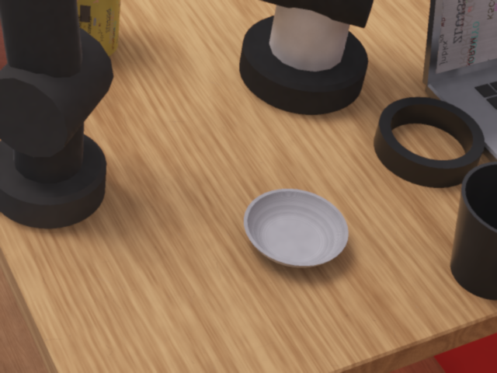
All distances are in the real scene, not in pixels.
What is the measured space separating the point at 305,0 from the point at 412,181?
18.5 centimetres

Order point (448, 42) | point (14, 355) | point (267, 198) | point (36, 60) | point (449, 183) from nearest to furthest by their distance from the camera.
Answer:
1. point (36, 60)
2. point (267, 198)
3. point (449, 183)
4. point (448, 42)
5. point (14, 355)

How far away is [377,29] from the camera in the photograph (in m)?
1.130

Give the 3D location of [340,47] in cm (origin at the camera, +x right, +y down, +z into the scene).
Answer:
(8.5, -12.8, 100.4)

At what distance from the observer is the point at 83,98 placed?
80.4 cm

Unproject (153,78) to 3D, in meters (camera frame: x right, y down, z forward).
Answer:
(-0.090, -0.102, 1.023)

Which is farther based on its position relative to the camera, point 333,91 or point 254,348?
point 333,91

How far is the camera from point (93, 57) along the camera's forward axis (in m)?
0.819

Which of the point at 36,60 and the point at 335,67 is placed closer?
the point at 36,60

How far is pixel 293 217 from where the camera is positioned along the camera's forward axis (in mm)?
909

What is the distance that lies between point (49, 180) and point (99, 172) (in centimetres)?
4.1

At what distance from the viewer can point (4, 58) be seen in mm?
953

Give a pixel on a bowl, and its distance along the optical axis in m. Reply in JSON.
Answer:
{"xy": [296, 228], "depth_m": 0.901}

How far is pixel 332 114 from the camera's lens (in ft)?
3.345

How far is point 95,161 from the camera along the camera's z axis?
2.890 feet

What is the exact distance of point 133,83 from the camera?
101.3 centimetres

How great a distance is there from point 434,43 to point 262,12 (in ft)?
0.626

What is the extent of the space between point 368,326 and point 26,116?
11.97 inches
